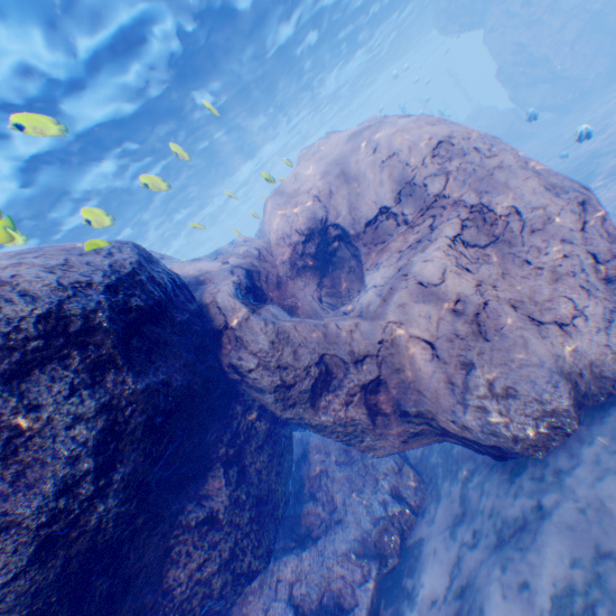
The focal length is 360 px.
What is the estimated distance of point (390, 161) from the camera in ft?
20.7

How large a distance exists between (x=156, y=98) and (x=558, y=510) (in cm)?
1615

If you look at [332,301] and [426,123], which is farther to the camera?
[332,301]

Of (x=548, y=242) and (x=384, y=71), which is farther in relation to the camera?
(x=384, y=71)

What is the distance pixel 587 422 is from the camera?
4.29 m

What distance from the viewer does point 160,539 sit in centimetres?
428

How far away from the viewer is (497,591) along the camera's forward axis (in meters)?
3.78

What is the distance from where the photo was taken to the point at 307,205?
704cm

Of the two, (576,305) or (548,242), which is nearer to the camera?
(576,305)

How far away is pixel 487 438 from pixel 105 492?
14.1 ft

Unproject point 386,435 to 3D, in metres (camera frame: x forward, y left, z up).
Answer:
(5.58, -1.21, -1.94)

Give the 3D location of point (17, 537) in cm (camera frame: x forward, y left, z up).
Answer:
(293, 237, -186)

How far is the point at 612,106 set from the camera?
19.0 metres

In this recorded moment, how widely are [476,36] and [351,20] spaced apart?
249 feet

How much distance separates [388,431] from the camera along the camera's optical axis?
5.55 metres

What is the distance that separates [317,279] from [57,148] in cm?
1081

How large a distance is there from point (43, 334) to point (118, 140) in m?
13.8

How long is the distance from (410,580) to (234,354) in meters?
4.27

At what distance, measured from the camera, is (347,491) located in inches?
272

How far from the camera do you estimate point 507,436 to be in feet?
14.6

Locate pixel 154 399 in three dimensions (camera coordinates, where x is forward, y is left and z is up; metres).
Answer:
(3.92, 1.69, -0.99)

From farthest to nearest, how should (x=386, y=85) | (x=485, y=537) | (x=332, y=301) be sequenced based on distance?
1. (x=386, y=85)
2. (x=332, y=301)
3. (x=485, y=537)

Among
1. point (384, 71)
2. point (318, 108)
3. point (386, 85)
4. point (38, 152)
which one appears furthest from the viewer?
point (386, 85)
